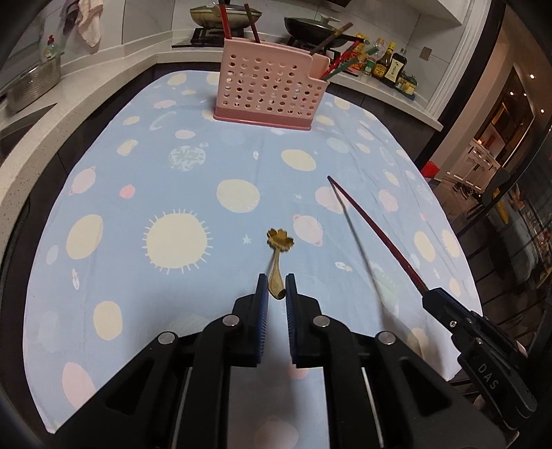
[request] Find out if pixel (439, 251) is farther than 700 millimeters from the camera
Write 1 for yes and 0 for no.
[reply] 0
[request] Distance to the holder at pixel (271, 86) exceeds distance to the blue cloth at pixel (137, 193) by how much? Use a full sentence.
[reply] Relative to the blue cloth at pixel (137, 193), the holder at pixel (271, 86) is further back by 88 millimeters.
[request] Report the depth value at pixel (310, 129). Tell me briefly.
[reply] The image puts pixel (310, 129) at a depth of 376 millimeters.
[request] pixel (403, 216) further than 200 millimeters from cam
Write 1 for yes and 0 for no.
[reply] 1
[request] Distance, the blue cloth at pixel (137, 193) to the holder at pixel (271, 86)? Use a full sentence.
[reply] The actual distance between the blue cloth at pixel (137, 193) and the holder at pixel (271, 86) is close to 252 millimeters.
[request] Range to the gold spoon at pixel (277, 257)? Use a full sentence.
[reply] The gold spoon at pixel (277, 257) appears at a camera distance of 199 millimeters.
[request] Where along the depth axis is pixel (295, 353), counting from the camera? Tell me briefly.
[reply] Along the camera's viewing axis, pixel (295, 353) is 66 millimeters out.
